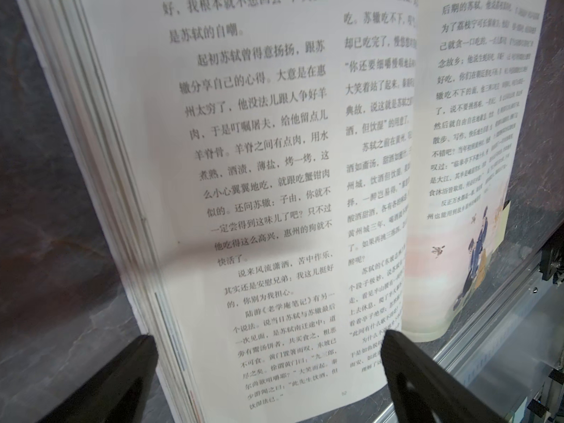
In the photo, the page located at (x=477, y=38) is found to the right of the gripper.
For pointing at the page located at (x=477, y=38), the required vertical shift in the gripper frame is up.
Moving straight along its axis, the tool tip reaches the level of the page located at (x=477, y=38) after 3.8 inches.
